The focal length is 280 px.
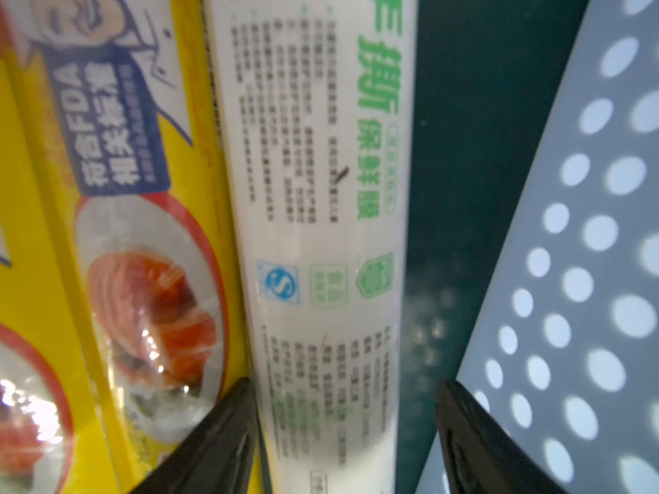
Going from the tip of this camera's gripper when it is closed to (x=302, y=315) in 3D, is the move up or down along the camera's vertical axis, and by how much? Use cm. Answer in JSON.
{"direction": "up", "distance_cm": 3.3}

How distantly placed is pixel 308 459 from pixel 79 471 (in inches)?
2.83

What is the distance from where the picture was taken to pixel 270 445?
0.279ft

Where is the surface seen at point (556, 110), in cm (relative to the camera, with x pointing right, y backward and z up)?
(7.9, -8.9, 4.4)

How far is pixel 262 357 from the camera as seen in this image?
75 mm

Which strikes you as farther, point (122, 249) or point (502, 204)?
point (502, 204)

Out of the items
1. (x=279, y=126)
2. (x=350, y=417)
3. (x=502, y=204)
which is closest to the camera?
(x=279, y=126)

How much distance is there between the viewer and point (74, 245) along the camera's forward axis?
72 millimetres

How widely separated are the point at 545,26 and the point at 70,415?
0.183 meters

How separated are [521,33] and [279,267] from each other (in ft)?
0.335

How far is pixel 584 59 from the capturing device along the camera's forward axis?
0.264 feet

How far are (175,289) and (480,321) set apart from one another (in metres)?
0.116

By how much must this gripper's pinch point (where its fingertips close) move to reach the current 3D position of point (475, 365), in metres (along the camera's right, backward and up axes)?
(0.058, -0.023, -0.001)

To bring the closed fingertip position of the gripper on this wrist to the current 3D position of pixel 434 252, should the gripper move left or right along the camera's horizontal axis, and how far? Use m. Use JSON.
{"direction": "right", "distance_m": 0.035}

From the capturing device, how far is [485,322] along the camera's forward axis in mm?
115

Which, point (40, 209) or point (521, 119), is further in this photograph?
point (521, 119)

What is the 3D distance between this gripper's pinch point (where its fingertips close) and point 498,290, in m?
0.071

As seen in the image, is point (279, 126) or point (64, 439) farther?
point (64, 439)

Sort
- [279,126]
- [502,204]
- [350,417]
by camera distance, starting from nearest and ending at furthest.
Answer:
[279,126] → [350,417] → [502,204]

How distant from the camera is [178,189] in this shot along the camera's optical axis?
0.225 ft

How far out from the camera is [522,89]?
8.8 cm

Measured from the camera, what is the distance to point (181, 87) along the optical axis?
0.064 m

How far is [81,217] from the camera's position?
69mm

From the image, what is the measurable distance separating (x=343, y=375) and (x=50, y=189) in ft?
0.262

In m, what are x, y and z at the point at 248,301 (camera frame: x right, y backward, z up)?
(-0.021, -0.075, -0.013)

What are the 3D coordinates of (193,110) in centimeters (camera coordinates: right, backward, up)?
(-3.1, -6.6, 3.0)

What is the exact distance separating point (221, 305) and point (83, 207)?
38 millimetres
